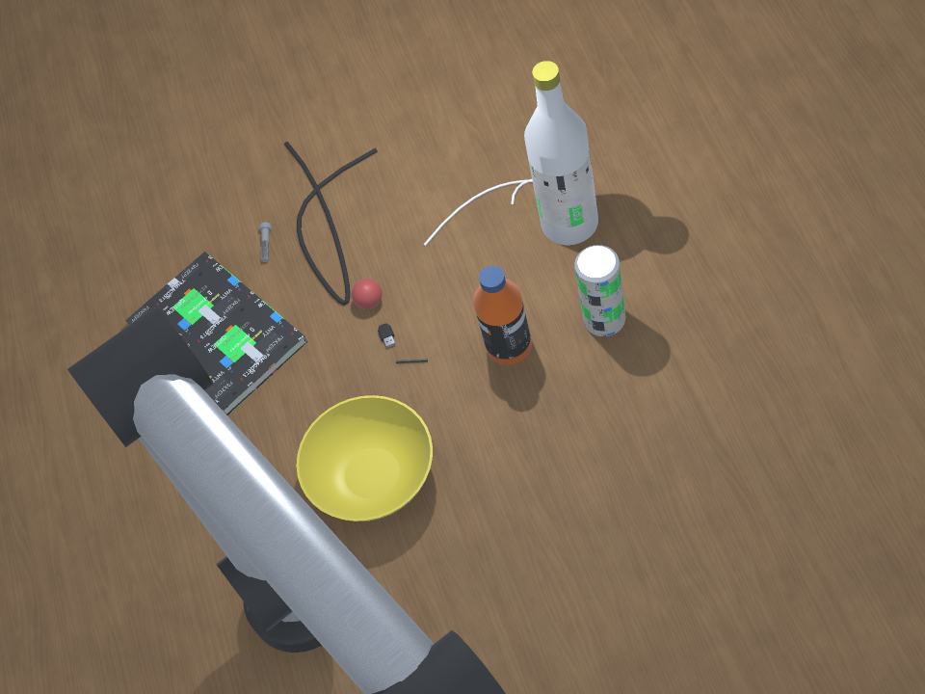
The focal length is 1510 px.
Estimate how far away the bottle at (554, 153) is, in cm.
182.7
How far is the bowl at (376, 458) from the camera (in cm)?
183.4
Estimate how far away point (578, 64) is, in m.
2.117
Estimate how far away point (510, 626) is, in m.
1.716
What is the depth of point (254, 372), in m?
1.922
